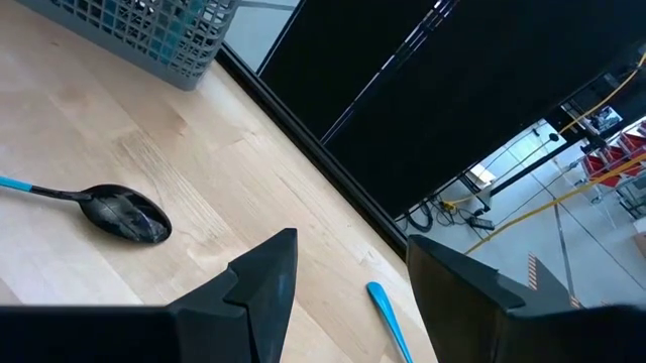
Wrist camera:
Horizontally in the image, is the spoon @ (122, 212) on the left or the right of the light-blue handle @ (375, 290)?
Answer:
Left.
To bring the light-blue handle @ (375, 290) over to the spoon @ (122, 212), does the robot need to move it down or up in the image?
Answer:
Up.
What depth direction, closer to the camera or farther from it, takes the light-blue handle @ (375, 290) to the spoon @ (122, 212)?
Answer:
Closer.
